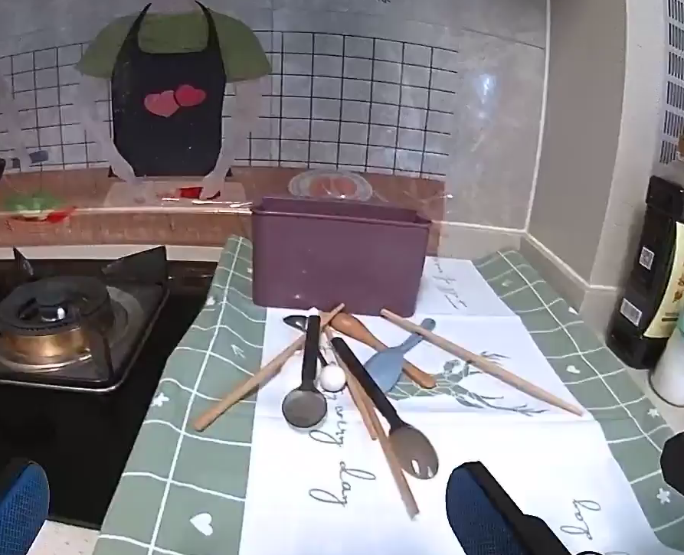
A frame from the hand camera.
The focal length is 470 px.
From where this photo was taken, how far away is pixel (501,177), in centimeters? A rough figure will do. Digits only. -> 68
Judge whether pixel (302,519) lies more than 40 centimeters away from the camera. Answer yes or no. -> No
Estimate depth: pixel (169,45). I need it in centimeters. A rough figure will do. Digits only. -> 56
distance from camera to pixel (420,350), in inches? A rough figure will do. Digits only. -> 18
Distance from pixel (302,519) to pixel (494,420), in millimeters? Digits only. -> 182
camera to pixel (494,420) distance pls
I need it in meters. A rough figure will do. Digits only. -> 0.36
